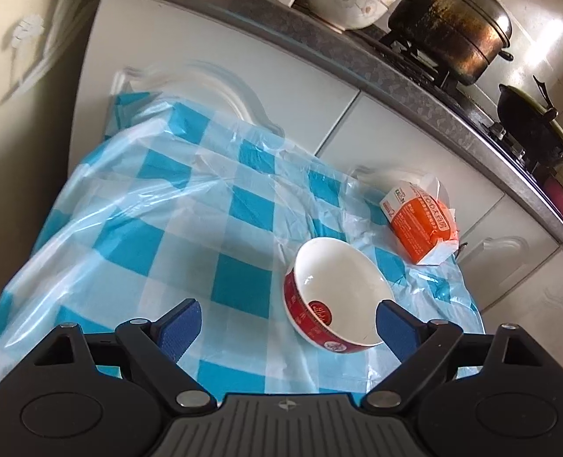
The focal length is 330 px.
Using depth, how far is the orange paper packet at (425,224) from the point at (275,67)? approx. 30.3 cm
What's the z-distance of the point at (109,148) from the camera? approx. 29.0 cm
